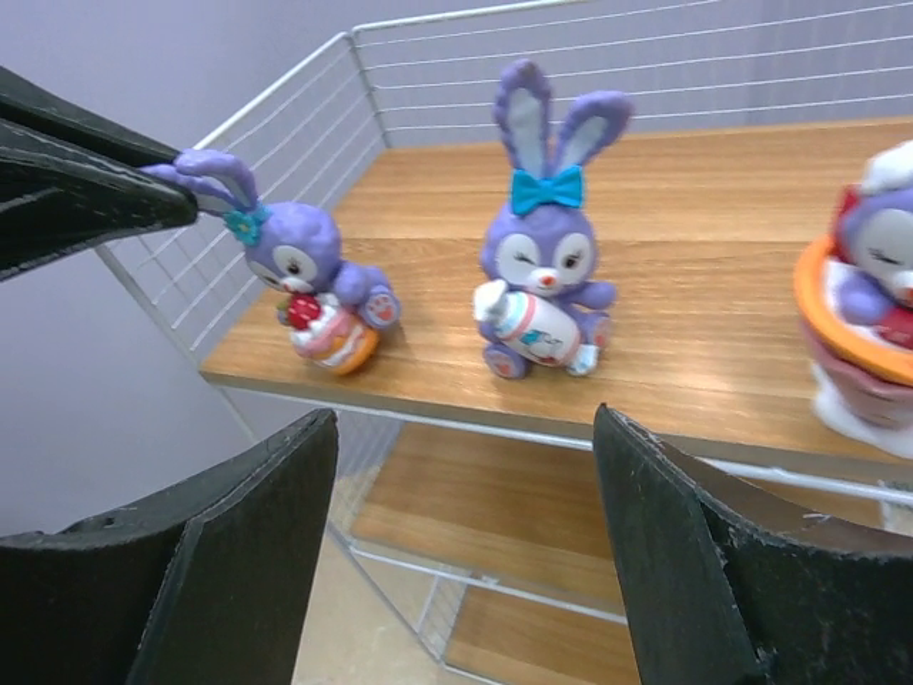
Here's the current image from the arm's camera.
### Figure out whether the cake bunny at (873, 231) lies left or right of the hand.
right

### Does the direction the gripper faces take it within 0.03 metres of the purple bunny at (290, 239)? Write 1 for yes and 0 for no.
0

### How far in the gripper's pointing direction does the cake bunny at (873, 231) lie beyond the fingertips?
0.9 centimetres

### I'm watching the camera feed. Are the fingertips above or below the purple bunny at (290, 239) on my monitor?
below

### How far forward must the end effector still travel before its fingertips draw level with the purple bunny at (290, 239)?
6.2 centimetres

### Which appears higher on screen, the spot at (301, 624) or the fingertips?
the fingertips

